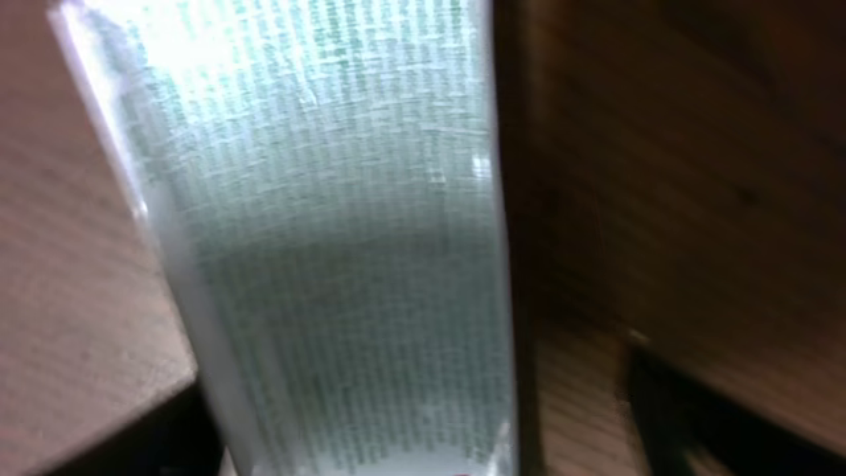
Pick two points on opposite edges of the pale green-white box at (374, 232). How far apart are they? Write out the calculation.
True size ≈ 6.9 cm
Edge pixels: (152, 246), (503, 225)
Size in pixels = √((503 - 152)² + (246 - 225)²) = 352 px
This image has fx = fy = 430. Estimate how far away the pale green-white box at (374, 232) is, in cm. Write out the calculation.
Distance = focal length × true size / size in pixels = 430 × 6.9 / 352 = 8.4 cm
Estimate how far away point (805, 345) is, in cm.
9.5
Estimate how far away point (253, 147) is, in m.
0.073
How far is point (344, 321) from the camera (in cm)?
8.6
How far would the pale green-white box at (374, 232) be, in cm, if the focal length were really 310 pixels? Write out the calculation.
Distance = focal length × true size / size in pixels = 310 × 6.9 / 352 = 6.1 cm
